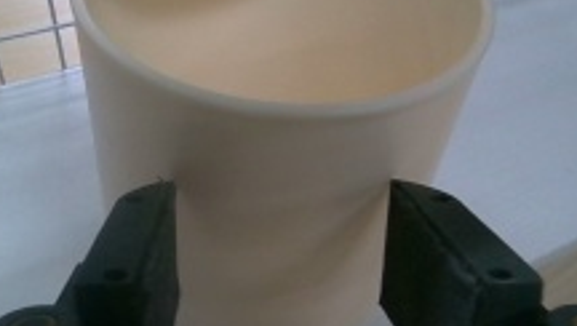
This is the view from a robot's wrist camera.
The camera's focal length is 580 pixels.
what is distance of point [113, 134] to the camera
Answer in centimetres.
10.5 cm
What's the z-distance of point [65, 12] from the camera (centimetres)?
27.8 cm
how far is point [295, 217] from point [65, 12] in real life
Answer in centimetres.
22.8 cm
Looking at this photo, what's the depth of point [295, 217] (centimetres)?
9.8 cm
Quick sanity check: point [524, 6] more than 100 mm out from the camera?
Yes
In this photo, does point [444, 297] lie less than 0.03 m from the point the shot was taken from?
No
